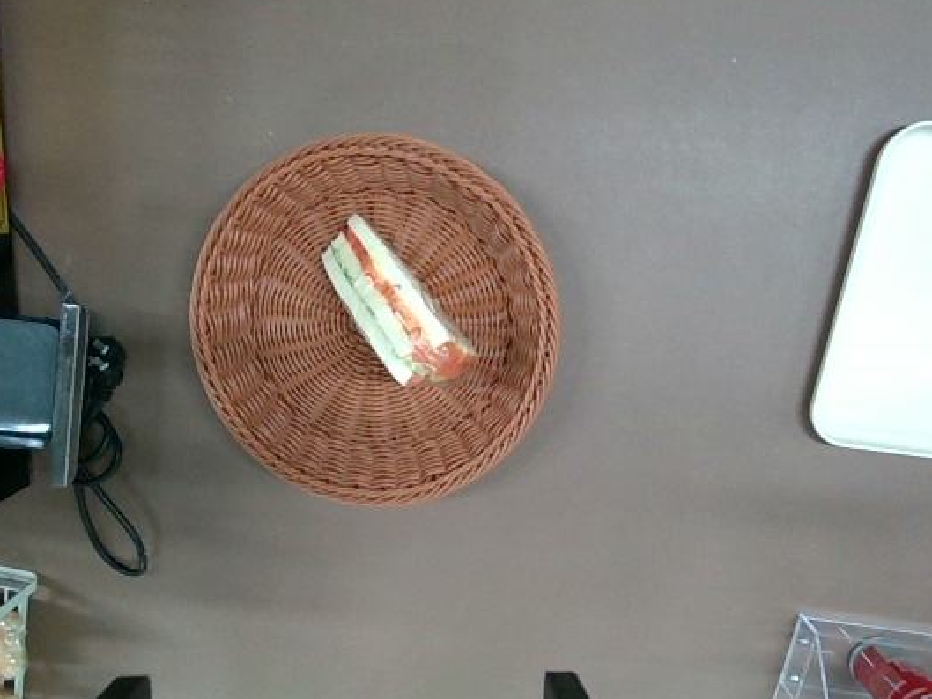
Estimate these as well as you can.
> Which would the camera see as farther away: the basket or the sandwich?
the basket
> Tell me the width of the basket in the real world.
291 millimetres
